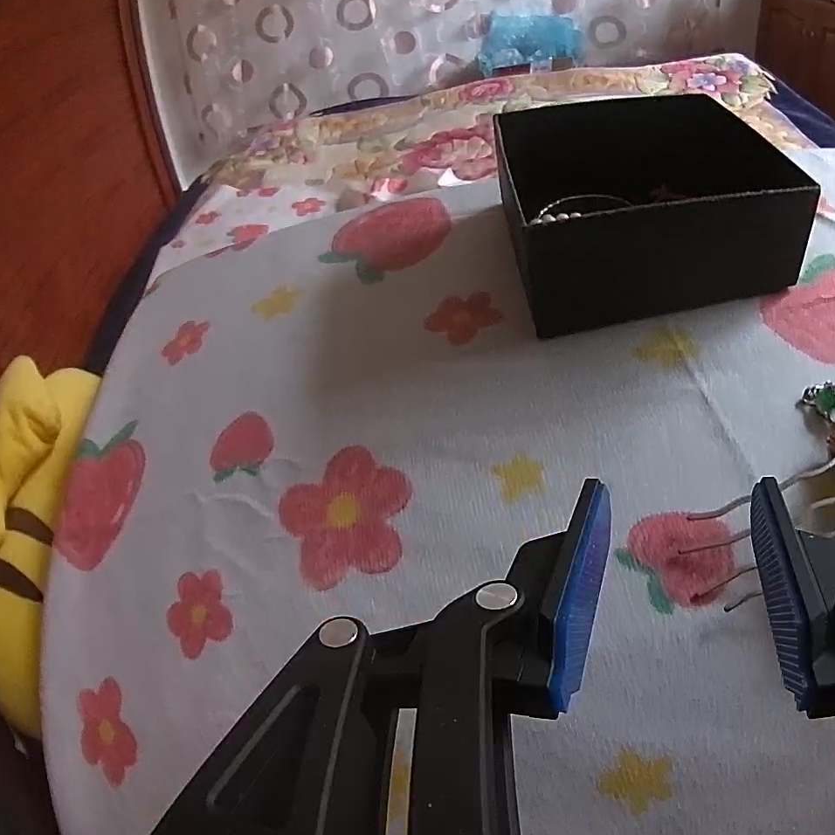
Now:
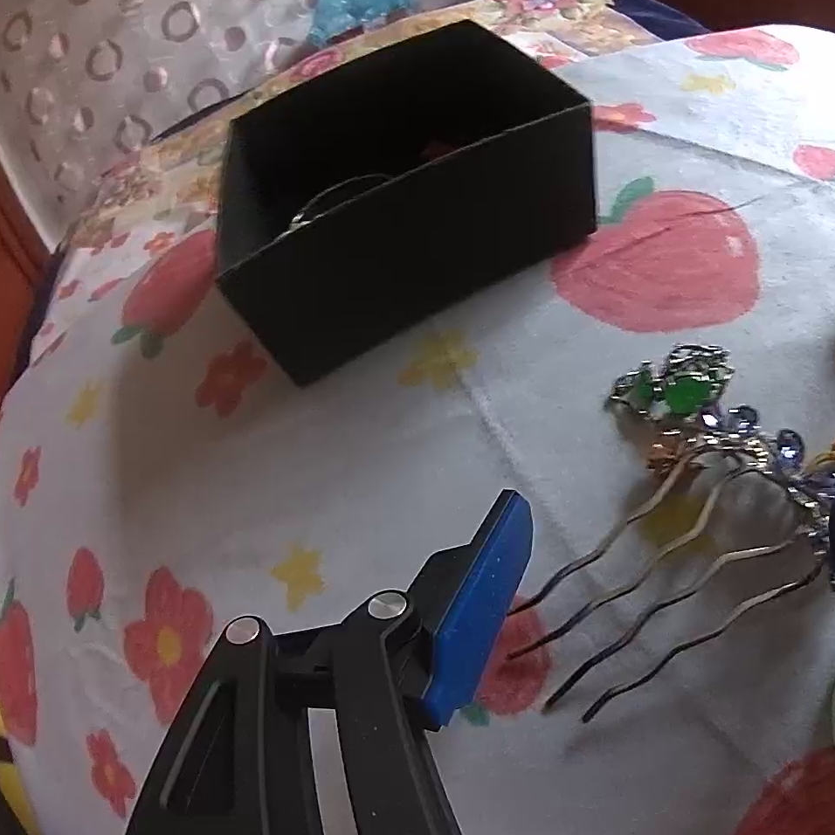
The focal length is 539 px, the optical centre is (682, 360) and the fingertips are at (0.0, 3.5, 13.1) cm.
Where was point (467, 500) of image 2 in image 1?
[683, 450]
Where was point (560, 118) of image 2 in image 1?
[796, 193]
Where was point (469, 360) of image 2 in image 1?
[693, 352]
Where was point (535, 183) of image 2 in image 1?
[769, 237]
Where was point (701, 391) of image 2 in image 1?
out of view
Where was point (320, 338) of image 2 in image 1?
[569, 306]
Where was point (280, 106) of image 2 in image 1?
[538, 117]
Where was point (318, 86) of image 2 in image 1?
[571, 111]
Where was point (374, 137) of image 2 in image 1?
[613, 168]
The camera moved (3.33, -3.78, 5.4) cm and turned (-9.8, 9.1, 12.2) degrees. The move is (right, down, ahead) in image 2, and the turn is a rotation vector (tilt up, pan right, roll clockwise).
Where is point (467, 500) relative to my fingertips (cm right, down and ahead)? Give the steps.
In image 1: (683, 450)
Lens distortion: too large to triangulate
Depth ≈ 13.7 cm
Right of the camera ≈ -5.9 cm
Down from the camera ≈ 3.9 cm
Offset = (right, down, depth) − fingertips = (-5.9, 3.9, 13.7) − (0.0, 3.5, 13.1) = (-5.9, 0.4, 0.6) cm
Between the fingers? no
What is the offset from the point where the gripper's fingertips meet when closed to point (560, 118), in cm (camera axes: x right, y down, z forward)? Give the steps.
In image 1: (796, 193)
Lens distortion: too large to triangulate
Depth ≈ 15.0 cm
Right of the camera ≈ -3.7 cm
Down from the camera ≈ -7.4 cm
Offset = (right, down, depth) − fingertips = (-3.7, -7.4, 15.0) − (0.0, 3.5, 13.1) = (-3.7, -10.9, 1.9) cm
Between the fingers? no
